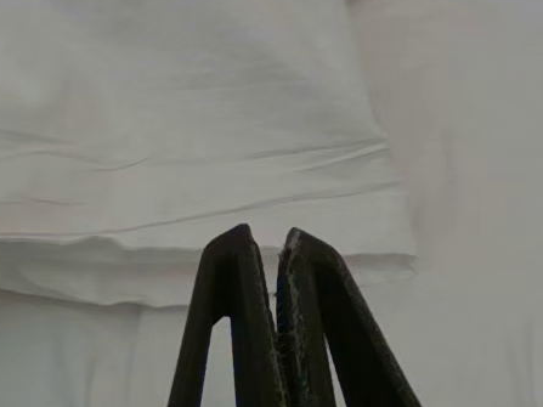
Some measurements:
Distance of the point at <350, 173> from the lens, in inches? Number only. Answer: 14.3
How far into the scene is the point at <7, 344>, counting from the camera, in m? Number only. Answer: 0.346
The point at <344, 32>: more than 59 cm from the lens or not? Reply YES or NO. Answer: NO
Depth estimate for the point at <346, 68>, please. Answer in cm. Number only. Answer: 37.9
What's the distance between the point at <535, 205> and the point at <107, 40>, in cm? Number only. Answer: 23.0
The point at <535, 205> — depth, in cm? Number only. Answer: 41.8
